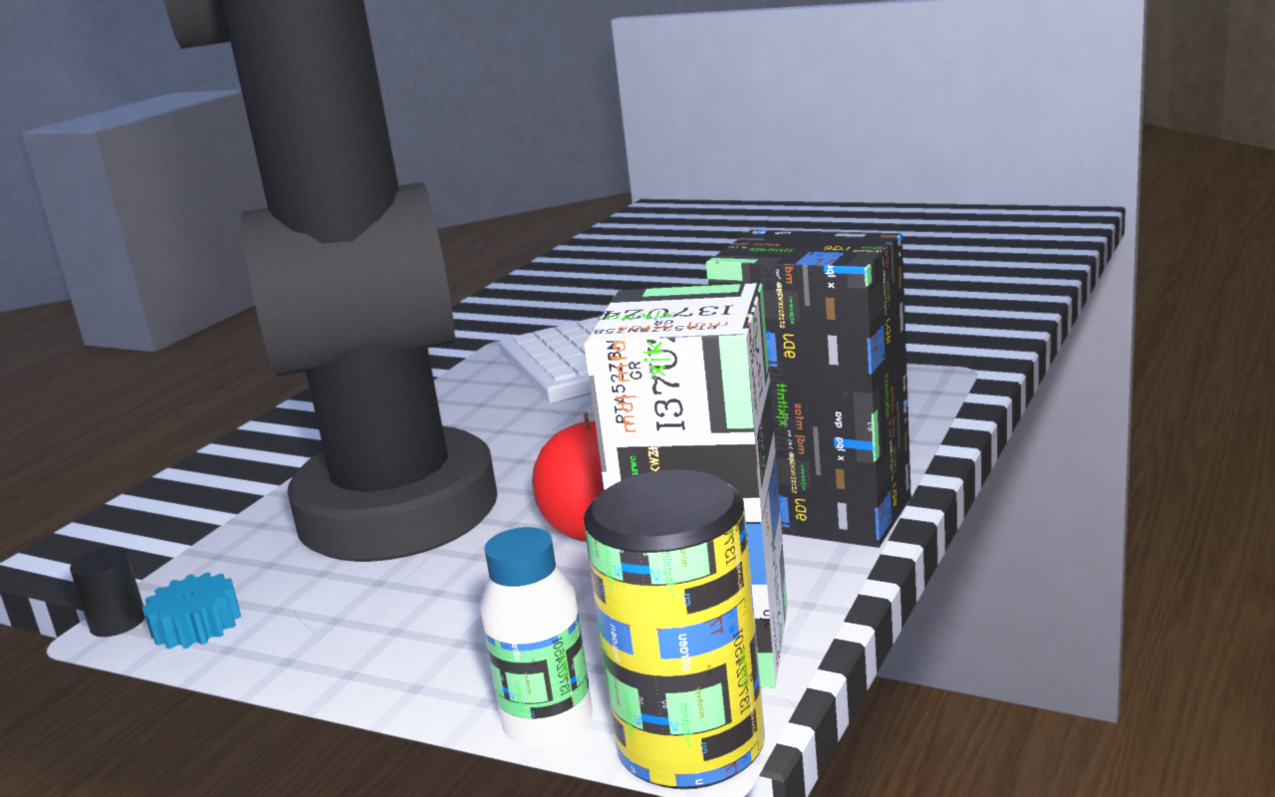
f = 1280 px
Which is nearer to the camera, would you say: the gear at 191,610 or the can at 676,627?
can
Give me the range from the camera to the box at 833,376. I need it in cm. Round it.
68
Let me know the depth of the surface at 492,167. I need it in cm. Round it.
404
Estimate depth: the bottle at 534,641. I need it in cm. Round it.
56
Estimate the distance between the camera and the surface at 571,765. I need it in cm. Round it.
56
How far from the camera would you say the surface at 482,762 is, in cm? Round it.
156
